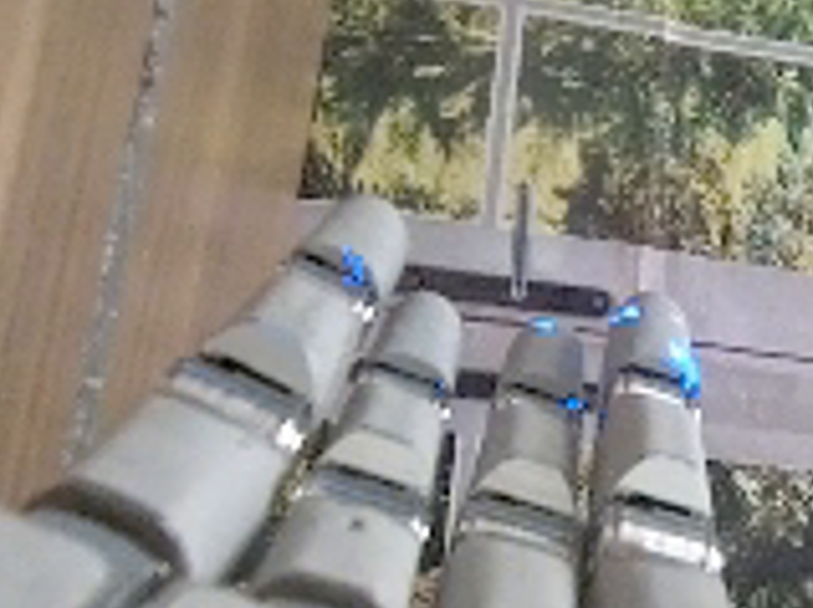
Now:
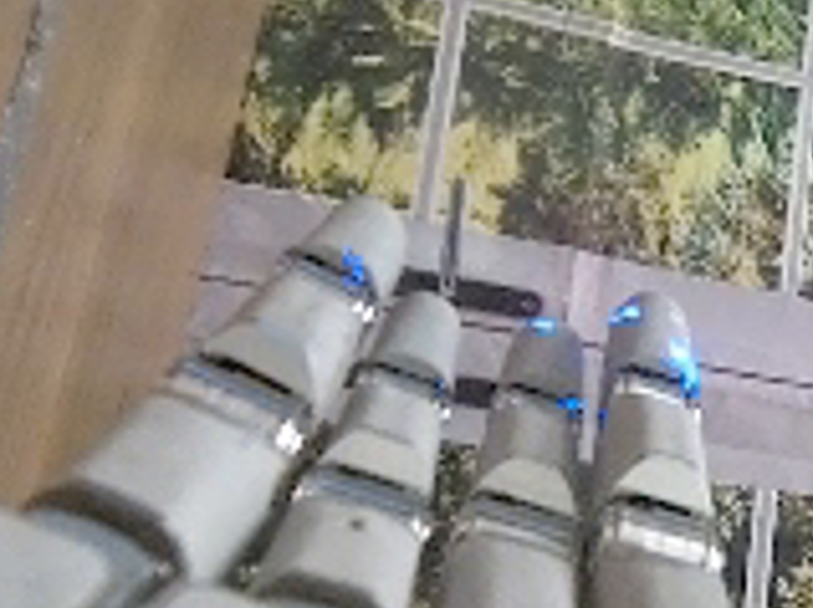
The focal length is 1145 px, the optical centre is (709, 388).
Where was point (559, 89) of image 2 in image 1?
[616, 88]
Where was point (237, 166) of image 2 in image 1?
[309, 182]
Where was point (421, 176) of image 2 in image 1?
[487, 182]
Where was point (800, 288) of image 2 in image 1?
out of view
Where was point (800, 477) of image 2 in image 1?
out of view
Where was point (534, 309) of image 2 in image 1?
[603, 307]
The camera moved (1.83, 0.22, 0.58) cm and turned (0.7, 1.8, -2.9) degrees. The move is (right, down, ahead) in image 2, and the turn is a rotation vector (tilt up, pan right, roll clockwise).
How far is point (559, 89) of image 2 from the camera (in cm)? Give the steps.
Match in image 1: (616, 88)
Lens distortion: small, but non-square pixels can throw off triangulation
Depth ≈ 60.1 cm
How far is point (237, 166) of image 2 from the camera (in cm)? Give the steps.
Match in image 1: (309, 182)
Lens distortion: small, but non-square pixels can throw off triangulation
Depth ≈ 55.2 cm
